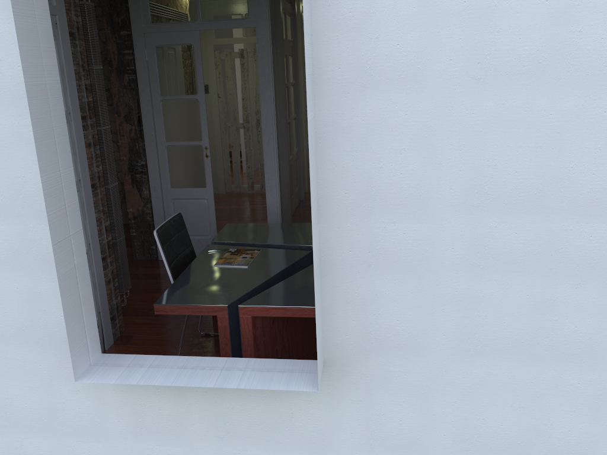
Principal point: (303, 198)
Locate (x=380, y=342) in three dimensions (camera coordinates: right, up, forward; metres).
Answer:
(0.30, -0.56, 2.05)

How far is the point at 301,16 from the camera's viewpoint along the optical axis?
7.34 metres

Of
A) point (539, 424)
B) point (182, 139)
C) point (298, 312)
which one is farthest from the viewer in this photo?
point (182, 139)

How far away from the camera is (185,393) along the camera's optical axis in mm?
2222

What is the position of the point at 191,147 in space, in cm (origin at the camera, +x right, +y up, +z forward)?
(-106, 48, 497)

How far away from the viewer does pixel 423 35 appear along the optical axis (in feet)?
5.75

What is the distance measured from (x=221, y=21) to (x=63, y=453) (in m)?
3.55

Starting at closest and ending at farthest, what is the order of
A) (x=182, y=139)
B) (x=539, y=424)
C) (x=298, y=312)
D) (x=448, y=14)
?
(x=448, y=14) → (x=539, y=424) → (x=298, y=312) → (x=182, y=139)

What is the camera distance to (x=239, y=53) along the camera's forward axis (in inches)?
295

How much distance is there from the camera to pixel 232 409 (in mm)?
2211

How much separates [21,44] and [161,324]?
8.64 ft

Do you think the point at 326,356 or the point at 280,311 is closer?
the point at 326,356

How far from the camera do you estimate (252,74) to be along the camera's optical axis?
967 cm

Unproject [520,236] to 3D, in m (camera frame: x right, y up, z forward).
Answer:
(0.77, -0.14, 1.88)

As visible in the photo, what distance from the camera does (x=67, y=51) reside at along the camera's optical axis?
3.17 meters

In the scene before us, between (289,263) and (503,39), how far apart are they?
1.90 meters

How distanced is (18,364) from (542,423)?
2.20 meters

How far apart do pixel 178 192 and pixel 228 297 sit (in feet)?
8.26

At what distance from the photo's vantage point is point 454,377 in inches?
80.6

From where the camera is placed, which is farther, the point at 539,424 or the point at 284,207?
the point at 284,207

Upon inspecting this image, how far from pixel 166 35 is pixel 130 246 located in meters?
2.33

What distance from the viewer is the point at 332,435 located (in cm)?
218
